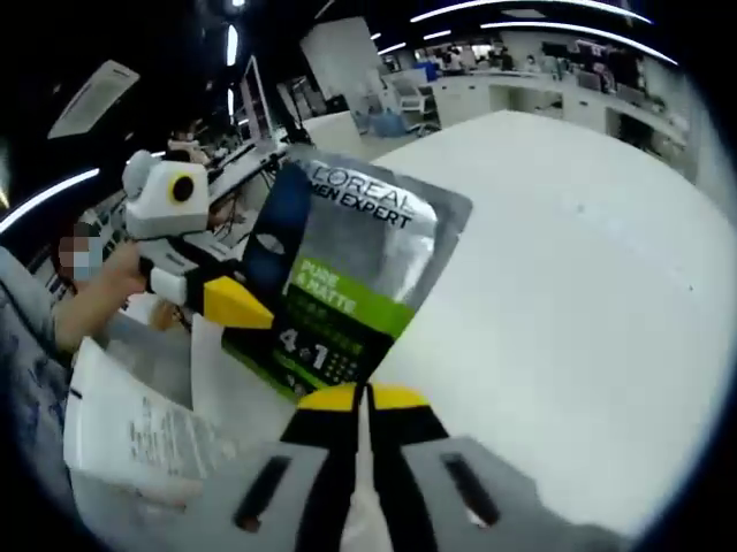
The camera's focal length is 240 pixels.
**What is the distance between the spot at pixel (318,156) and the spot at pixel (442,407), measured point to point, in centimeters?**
19.5 centimetres

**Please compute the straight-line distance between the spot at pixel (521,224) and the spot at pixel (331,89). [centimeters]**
422.1 centimetres

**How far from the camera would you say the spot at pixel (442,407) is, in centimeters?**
16.2 centimetres

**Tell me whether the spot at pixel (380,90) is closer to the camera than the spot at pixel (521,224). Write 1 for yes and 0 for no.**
0

